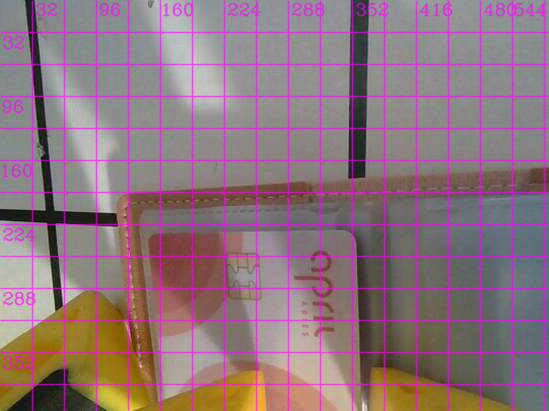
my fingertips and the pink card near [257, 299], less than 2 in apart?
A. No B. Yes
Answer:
B
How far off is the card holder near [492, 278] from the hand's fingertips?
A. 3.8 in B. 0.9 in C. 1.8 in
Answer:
C
